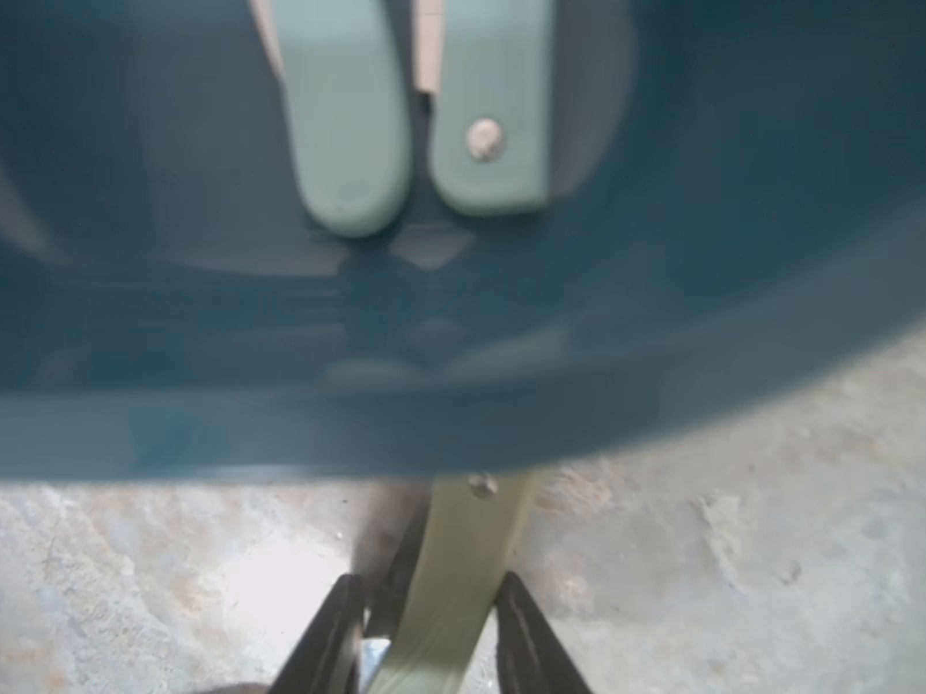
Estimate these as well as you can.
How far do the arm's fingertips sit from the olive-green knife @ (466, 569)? 15 millimetres, roughly.
